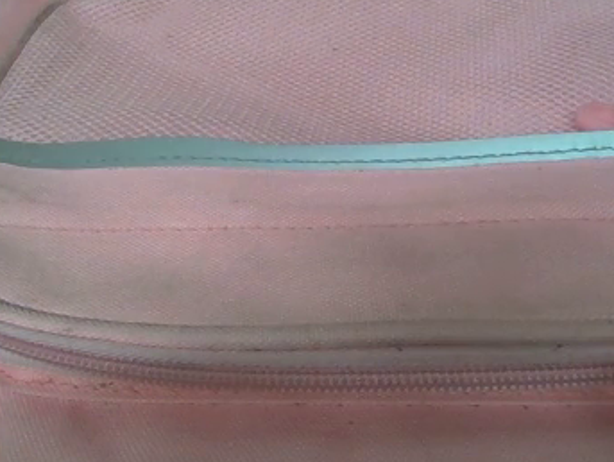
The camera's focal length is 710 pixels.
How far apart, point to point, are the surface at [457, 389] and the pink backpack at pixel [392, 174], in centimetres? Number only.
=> 5.3
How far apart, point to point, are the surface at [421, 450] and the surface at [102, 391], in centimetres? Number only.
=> 6.4
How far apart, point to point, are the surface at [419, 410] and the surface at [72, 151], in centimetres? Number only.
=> 10.6
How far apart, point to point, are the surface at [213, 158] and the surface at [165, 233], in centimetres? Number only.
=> 2.5
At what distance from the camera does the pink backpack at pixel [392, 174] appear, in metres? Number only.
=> 0.167
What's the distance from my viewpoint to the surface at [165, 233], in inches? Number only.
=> 6.3
